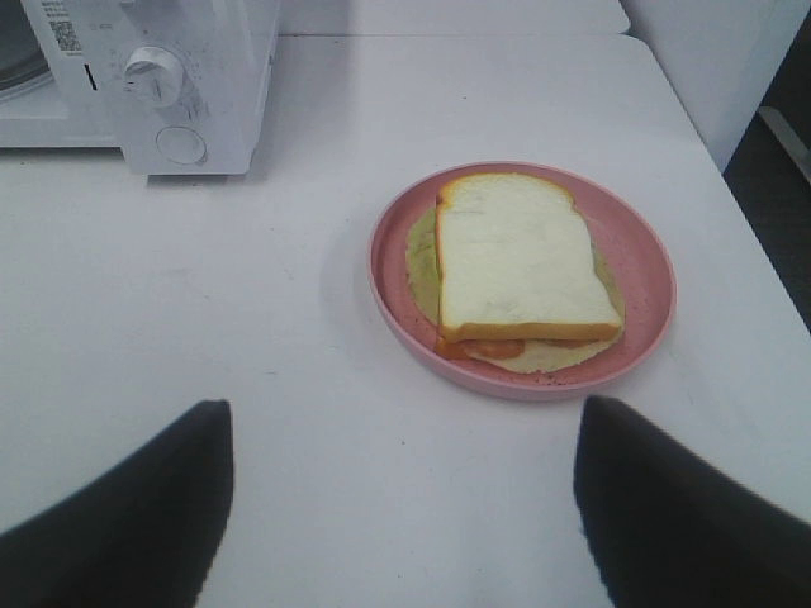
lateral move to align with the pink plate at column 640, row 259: Right 17.6 centimetres
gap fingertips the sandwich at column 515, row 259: 30.1 centimetres
